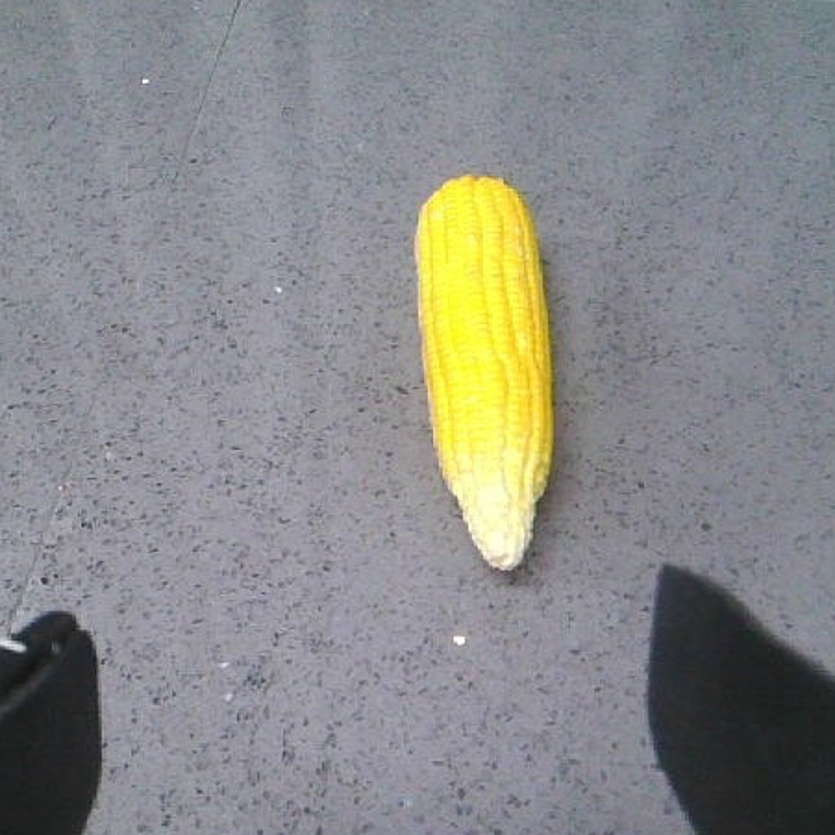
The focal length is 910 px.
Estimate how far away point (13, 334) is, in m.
0.39
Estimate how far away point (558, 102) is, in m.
0.51
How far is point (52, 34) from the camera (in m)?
0.55
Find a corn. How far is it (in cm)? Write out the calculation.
Location: (482, 295)
Edge pixels: (426, 378), (550, 367)
Size in the image = √((550 − 426)² + (378 − 367)²) = 124 px
True size ≈ 4.5 cm
Distance = focal length × true size ÷ size in the image = 910 × 4.5 ÷ 124 = 33.0 cm
